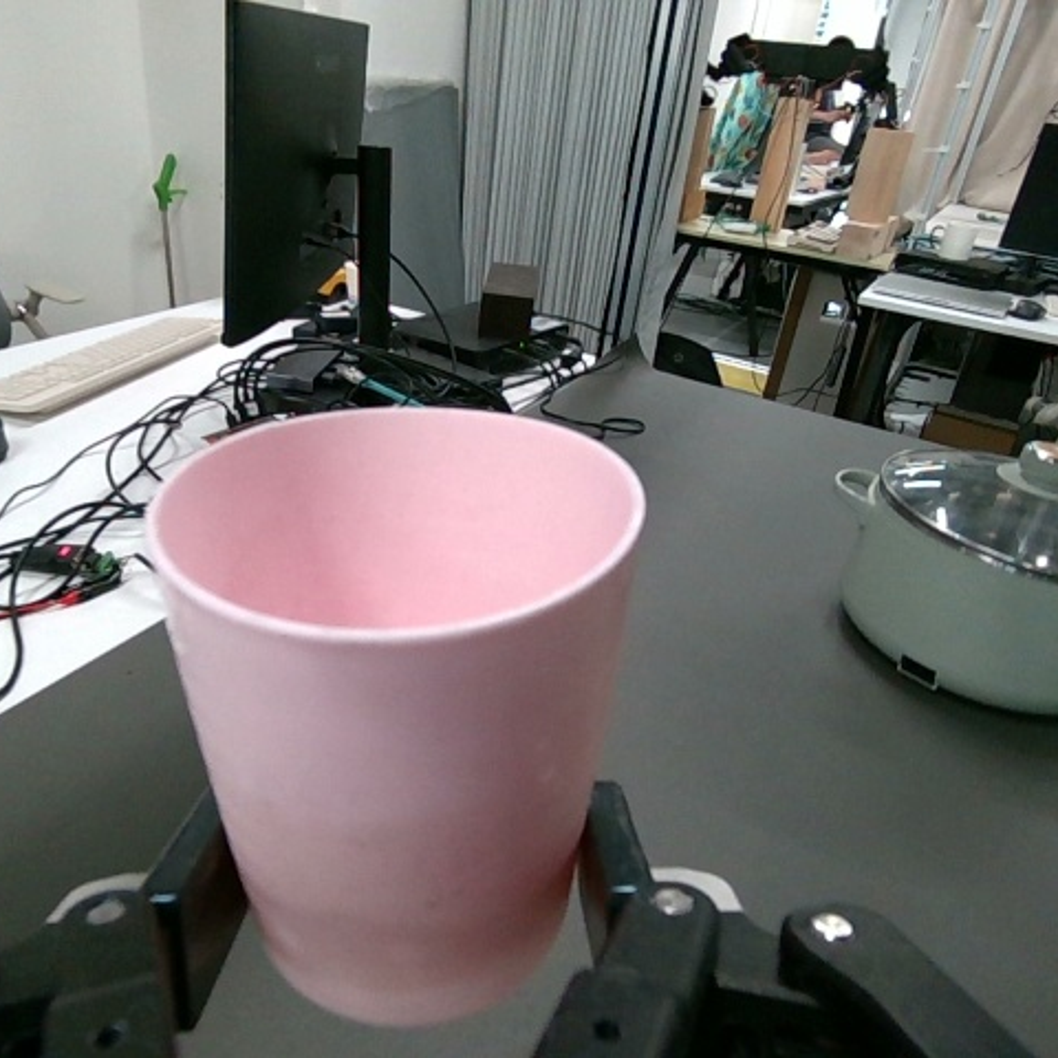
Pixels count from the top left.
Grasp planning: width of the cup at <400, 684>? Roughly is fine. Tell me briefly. 57 millimeters, roughly.
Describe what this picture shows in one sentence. A black gripper holds a pink cup above a dark grey table in a cluttered workspace, with a pale green lidded pot to the right and a monitor, keyboard and tangled cables behind.
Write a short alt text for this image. Gripper holding a pink cup
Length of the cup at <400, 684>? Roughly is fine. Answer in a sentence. It measures roughly 96 millimeters.
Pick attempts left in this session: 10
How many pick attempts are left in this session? There are 10 pick attempts left in this session.
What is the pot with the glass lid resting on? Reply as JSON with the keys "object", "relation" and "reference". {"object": "pot with glass lid", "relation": "on", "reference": "dark grey table"}
